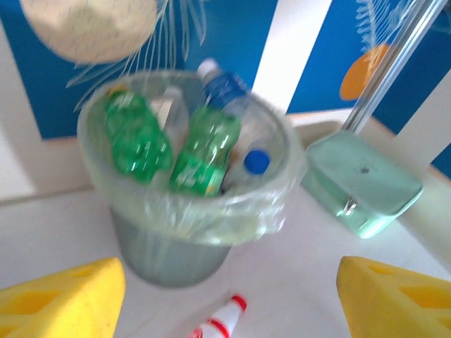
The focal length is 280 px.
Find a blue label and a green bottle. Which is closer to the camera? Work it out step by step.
Blue label: at (224, 88), depth ≈ 38.8 cm
Green bottle: at (204, 158), depth ≈ 31.6 cm
Comparison: 31.6 < 38.8
Closer: green bottle
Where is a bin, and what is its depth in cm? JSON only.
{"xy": [184, 230], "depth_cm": 27.7}
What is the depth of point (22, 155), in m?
0.493
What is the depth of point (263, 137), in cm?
41.1
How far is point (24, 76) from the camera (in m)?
0.407
